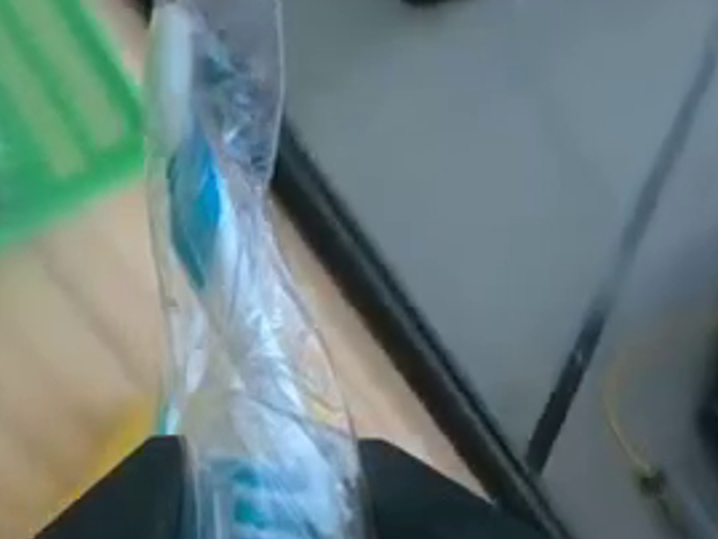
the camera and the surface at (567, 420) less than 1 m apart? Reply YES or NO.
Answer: NO
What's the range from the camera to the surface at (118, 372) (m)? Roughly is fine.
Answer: 0.33 m
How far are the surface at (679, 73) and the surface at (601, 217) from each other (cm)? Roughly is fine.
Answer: 122 cm
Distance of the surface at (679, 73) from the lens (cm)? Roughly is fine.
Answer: 376 cm
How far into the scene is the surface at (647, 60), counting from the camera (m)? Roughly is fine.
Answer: 3.55 m
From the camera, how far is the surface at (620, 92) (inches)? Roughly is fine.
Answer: 128 in
